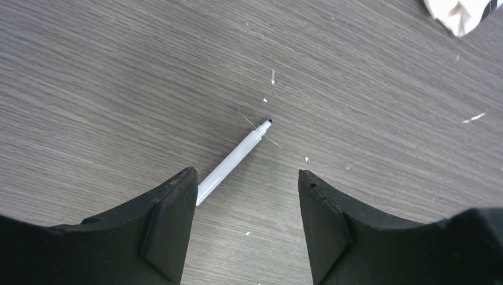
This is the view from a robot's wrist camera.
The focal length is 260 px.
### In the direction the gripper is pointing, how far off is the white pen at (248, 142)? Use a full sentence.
Looking down the gripper's axis, the fingertips are behind the white pen at (248, 142) by 3.6 cm.

